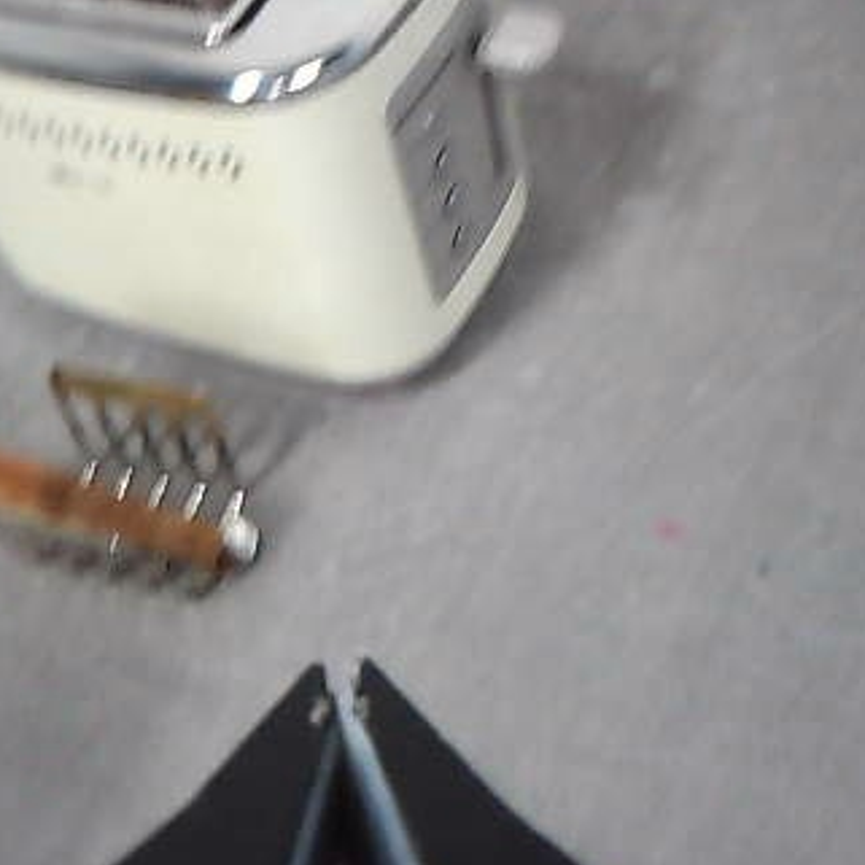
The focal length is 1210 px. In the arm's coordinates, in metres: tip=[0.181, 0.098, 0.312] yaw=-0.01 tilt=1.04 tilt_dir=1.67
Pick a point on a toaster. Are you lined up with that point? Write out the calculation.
Toaster: pixel (216, 171)
Where the gripper would land if it went straight down: below the image
Error right in the image ≈ -0.074 m
Error up in the image ≈ 0.290 m
Image right, in the arm's axes = (cos(yaw), sin(yaw)) = (cos(-0.01), sin(-0.01)) = (1.000, -0.010)
Image up, in the arm's axes = (-sin(yaw), cos(yaw)) = (0.010, 1.000)
Move = error right · image right + error up · image up = -0.074 · (1.000, -0.010) + 0.290 · (0.010, 1.000) = (-0.071, 0.291) m
New position = tip + move = (0.181, 0.098) + (-0.071, 0.291) = (0.110, 0.389) m
Distance to move = √((-0.071)² + 0.291²) = 0.300 m
Lined up (within 0.02 m)? 0.300 ≥ 0.02, so no
